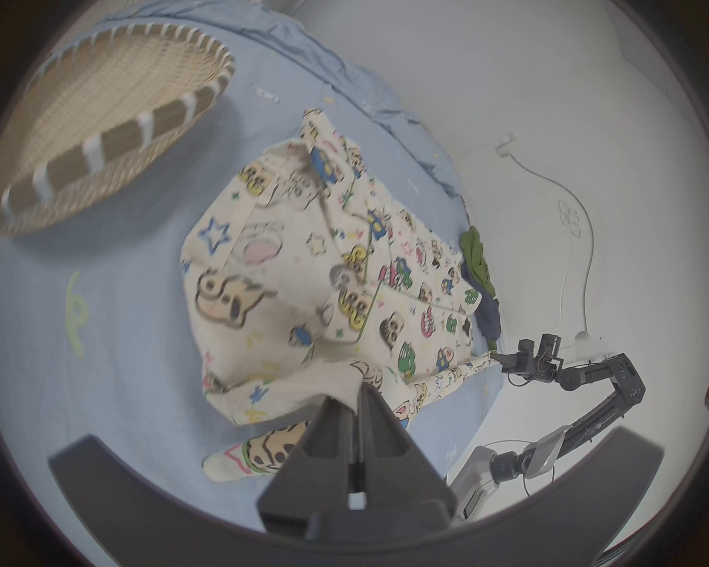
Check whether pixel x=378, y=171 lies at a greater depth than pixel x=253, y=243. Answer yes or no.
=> Yes.
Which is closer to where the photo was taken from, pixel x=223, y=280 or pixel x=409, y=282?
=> Pixel x=223, y=280, I think.
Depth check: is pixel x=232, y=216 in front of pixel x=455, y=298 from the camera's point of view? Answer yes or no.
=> Yes.
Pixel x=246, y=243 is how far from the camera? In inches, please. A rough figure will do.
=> 5 in.
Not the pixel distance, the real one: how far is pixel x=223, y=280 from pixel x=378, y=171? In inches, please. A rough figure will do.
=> Best guess: 14 in.
